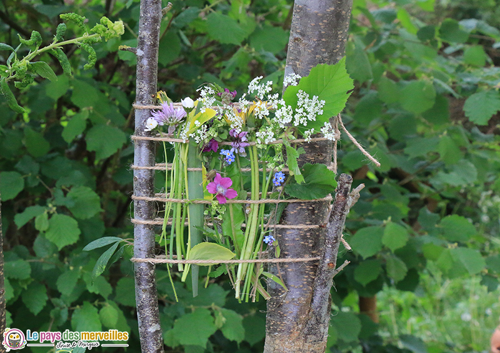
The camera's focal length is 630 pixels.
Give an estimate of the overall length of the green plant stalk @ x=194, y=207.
155 millimetres
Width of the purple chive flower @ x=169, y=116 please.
31 millimetres
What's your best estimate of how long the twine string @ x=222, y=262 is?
189 millimetres
